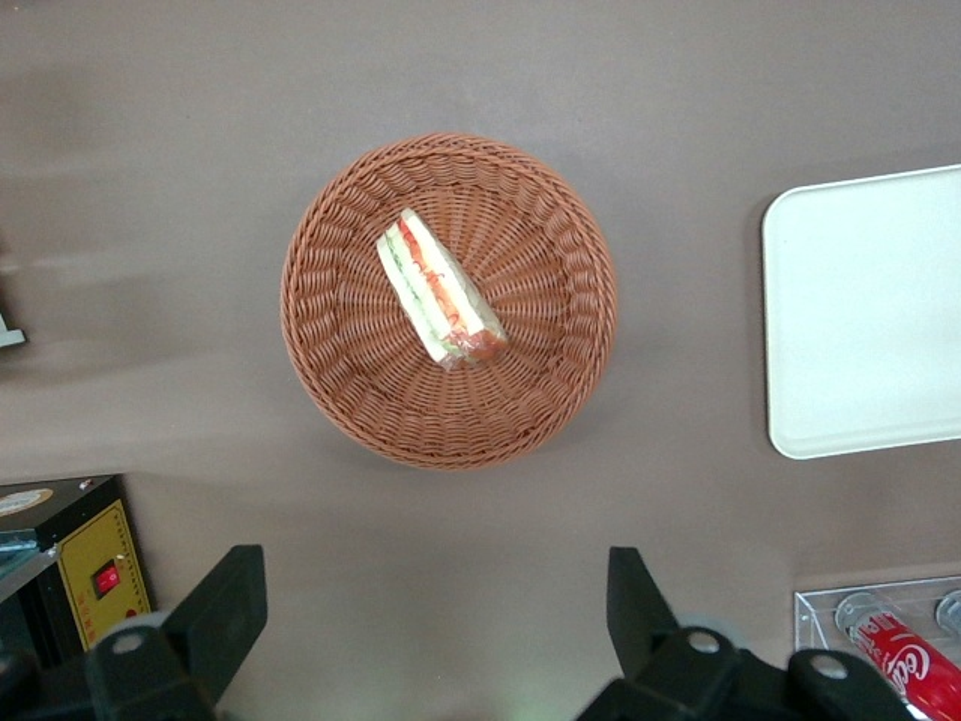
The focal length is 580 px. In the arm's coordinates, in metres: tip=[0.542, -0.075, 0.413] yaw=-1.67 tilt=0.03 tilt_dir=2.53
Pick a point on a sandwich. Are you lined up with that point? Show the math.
Sandwich: pixel (437, 290)
Spot straight below the gripper: (476, 340)
Error right in the image ≈ -0.027 m
Error up in the image ≈ 0.054 m
Image right, in the arm's axes = (cos(yaw), sin(yaw)) = (cos(-1.67), sin(-1.67)) = (-0.099, -0.995)
Image up, in the arm's axes = (-sin(yaw), cos(yaw)) = (0.995, -0.099)
Move = error right × image right + error up × image up = -0.027 × (-0.099, -0.995) + 0.054 × (0.995, -0.099) = (0.056, 0.022) m
Target = tip + move = (0.542, -0.075) + (0.056, 0.022) = (0.598, -0.053) m
Length of the move = √(0.056² + 0.022²) = 0.060 m
Lined up (within 0.02 m)? 0.060 ≥ 0.02, so no
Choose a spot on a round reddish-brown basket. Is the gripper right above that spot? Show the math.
Round reddish-brown basket: pixel (323, 346)
Spot straight below the gripper: (476, 340)
Error right in the image ≈ -0.141 m
Error up in the image ≈ -0.001 m
Image right, in the arm's axes = (cos(yaw), sin(yaw)) = (cos(-1.67), sin(-1.67)) = (-0.099, -0.995)
Image up, in the arm's axes = (-sin(yaw), cos(yaw)) = (0.995, -0.099)
Move = error right × image right + error up × image up = -0.141 × (-0.099, -0.995) + (-0.001) × (0.995, -0.099) = (0.013, 0.140) m
Target = tip + move = (0.542, -0.075) + (0.013, 0.140) = (0.555, 0.065) m
Length of the move = √(0.013² + 0.140²) = 0.141 m
Lined up (within 0.02 m)? 0.141 ≥ 0.02, so no
